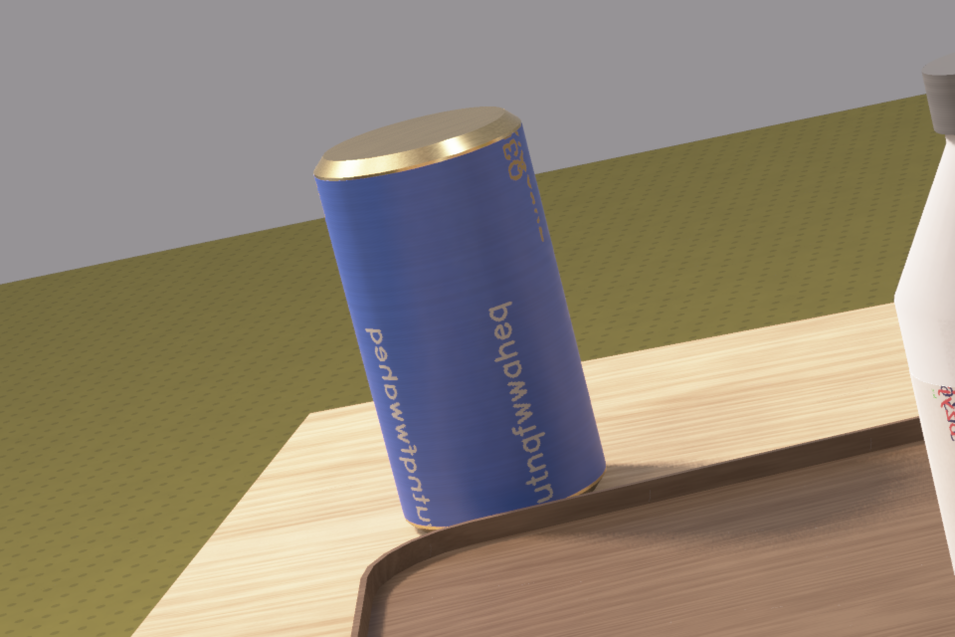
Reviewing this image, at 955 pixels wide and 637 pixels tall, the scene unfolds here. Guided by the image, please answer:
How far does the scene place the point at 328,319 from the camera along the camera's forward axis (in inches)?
190.56

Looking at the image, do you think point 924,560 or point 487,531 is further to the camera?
point 487,531

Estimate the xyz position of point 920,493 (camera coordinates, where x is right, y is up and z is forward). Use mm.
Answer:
(126, -50, 876)

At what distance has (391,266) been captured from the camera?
0.930 m

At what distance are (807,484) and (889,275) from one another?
3.360 meters

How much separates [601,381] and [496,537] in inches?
6.75

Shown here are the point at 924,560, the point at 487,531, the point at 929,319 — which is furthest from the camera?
the point at 487,531

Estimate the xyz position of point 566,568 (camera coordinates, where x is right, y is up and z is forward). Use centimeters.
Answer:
(2.6, -7.2, 88.8)

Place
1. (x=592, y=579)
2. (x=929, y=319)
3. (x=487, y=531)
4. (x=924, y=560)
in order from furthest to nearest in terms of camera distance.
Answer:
(x=487, y=531)
(x=592, y=579)
(x=924, y=560)
(x=929, y=319)

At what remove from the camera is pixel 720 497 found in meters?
0.918

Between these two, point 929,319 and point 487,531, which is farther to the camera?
point 487,531

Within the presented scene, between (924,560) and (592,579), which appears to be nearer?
(924,560)

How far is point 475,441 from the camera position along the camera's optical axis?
939 mm

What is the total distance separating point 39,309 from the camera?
5.520 meters

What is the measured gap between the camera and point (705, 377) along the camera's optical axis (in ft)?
3.493

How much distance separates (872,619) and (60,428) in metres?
3.856

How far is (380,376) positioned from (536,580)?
0.322 feet

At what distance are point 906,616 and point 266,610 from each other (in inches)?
8.97

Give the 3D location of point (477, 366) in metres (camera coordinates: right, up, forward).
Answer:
(0.000, -0.015, 0.934)

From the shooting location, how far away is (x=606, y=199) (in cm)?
521.8

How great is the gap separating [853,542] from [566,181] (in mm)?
4620

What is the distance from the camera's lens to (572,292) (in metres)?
4.611

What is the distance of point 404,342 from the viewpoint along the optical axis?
0.937 metres
